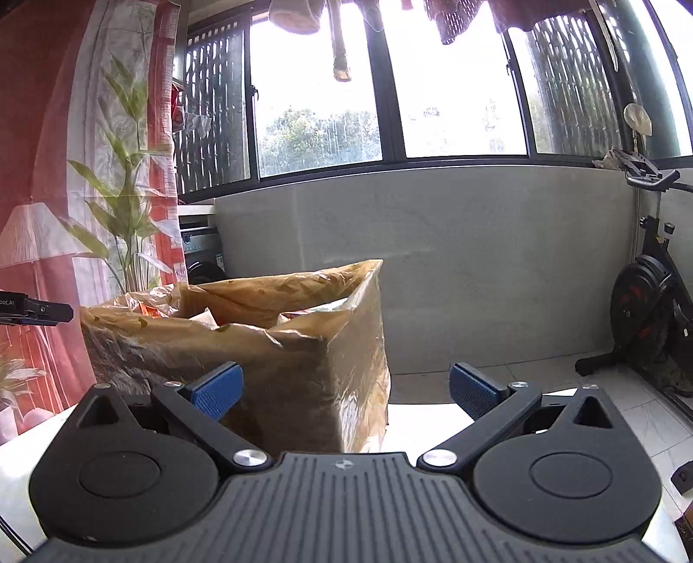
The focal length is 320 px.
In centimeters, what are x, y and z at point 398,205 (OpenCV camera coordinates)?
(23.9, -36.1, 140.1)

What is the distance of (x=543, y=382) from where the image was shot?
1.23 m

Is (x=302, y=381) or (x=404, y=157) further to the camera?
(x=404, y=157)

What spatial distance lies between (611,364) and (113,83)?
2.21m

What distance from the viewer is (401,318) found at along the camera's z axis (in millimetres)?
1511

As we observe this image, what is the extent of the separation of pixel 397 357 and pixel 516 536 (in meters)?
1.57

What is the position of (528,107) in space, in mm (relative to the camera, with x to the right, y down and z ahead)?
(952, -928, 1286)

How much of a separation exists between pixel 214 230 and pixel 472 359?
1.43m

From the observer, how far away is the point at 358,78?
55.86 inches

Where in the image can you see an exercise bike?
(649, 303)

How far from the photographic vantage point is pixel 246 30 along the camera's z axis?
4.603 feet

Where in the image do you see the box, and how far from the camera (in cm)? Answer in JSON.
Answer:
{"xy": [303, 367], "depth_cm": 18.1}

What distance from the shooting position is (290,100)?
4.894ft

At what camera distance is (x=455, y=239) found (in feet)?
4.56

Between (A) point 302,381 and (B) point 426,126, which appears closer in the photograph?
(A) point 302,381

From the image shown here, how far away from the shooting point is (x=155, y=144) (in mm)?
743

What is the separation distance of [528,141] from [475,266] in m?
0.72

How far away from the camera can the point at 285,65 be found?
1.44 m

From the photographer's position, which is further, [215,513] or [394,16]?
[394,16]
